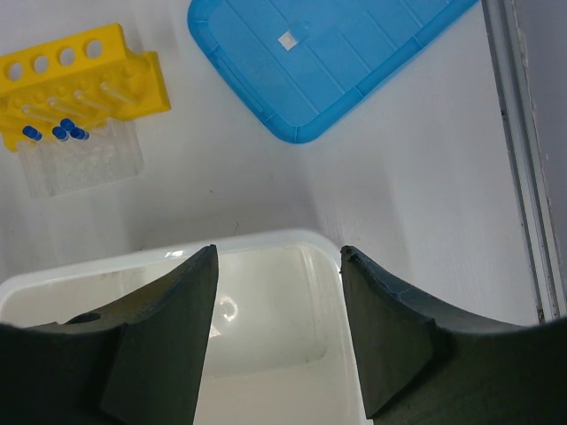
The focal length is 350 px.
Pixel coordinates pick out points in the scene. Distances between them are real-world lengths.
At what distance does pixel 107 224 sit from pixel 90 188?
55mm

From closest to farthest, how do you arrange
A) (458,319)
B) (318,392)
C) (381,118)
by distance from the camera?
(458,319)
(381,118)
(318,392)

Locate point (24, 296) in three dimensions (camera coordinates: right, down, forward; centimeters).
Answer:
(-24.6, 7.9, 32.5)

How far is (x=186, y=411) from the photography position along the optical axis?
0.100 meters

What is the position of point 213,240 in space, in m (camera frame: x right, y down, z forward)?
(-0.058, 0.022, 0.288)

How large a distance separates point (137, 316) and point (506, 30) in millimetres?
563

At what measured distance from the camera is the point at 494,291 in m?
0.454

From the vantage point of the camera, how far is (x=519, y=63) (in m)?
0.467

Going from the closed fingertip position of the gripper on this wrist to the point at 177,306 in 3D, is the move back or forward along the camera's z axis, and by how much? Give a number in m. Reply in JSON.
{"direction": "back", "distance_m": 0.059}

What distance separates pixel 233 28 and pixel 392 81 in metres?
0.216

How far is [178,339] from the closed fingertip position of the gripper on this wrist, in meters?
0.066

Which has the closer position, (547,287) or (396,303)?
(396,303)

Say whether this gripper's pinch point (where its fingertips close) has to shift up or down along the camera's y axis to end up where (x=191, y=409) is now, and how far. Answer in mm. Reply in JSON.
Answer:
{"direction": "down", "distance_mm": 44}

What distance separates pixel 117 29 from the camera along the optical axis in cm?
36.8

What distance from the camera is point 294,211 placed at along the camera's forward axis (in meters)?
0.462

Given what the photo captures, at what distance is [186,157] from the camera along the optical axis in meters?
0.466

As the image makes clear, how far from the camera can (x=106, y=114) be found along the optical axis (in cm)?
43.9

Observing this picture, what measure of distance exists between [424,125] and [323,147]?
0.436ft

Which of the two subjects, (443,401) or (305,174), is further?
(305,174)

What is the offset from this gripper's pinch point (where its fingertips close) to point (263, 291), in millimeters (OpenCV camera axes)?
(-25, 90, 321)

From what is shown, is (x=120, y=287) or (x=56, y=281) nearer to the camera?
(x=56, y=281)

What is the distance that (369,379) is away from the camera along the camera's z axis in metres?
0.102

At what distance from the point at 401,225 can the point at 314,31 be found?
0.897ft

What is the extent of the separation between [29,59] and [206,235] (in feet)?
0.927

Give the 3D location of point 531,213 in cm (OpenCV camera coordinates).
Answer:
(33.7, 0.0, 46.5)

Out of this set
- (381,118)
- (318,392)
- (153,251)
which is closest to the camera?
(153,251)

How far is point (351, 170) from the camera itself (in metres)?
0.454
